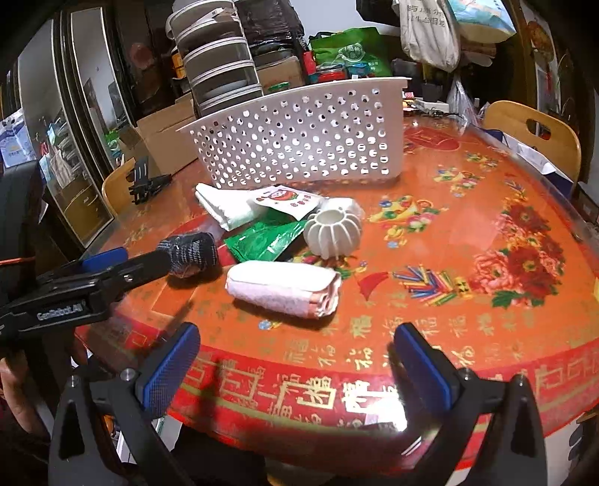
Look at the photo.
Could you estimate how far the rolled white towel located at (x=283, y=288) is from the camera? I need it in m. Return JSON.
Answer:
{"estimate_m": 0.135}
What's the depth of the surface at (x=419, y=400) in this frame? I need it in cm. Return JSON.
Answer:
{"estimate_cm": 9.2}
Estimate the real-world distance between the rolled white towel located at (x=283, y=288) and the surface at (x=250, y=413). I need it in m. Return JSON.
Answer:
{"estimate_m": 0.079}
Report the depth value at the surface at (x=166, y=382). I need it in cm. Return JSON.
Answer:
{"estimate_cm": 6.9}
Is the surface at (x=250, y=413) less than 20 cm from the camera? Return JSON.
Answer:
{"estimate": true}
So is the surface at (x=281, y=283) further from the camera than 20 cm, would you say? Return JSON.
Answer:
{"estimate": false}
